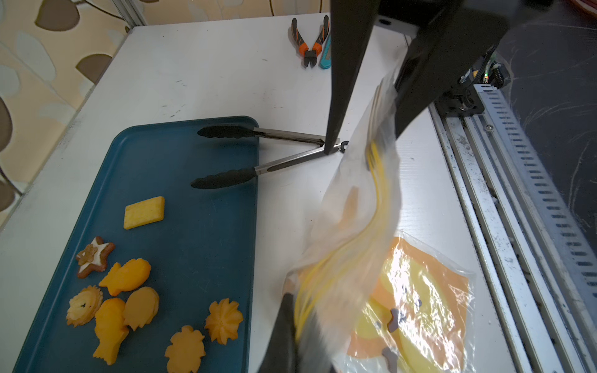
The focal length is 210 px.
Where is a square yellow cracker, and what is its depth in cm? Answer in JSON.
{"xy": [144, 213], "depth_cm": 30.1}
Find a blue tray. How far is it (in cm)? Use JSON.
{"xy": [197, 247], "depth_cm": 28.3}
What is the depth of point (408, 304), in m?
0.240
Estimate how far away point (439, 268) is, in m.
0.254
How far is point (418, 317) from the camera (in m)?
0.234
